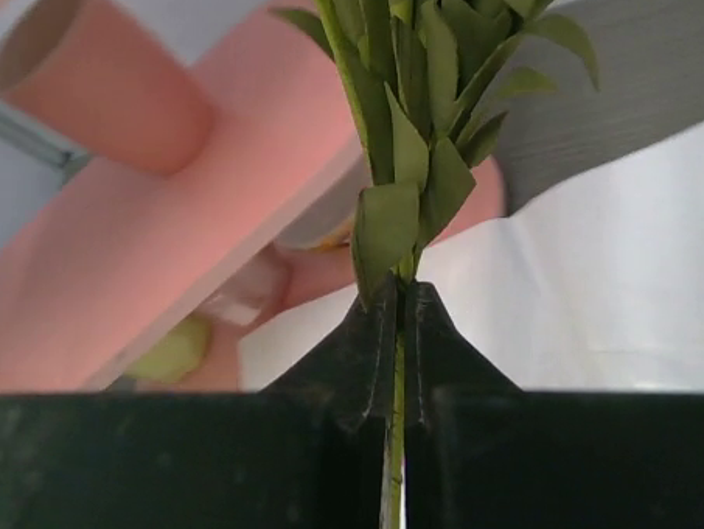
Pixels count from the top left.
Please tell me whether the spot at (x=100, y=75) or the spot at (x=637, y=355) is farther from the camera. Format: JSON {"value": "spot at (x=637, y=355)"}
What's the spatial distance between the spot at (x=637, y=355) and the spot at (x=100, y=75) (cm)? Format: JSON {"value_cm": 34.9}
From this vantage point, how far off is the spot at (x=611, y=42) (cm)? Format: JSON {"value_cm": 47.7}
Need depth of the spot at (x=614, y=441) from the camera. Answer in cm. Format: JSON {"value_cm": 3.2}
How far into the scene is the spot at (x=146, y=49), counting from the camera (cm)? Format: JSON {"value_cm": 33.7}
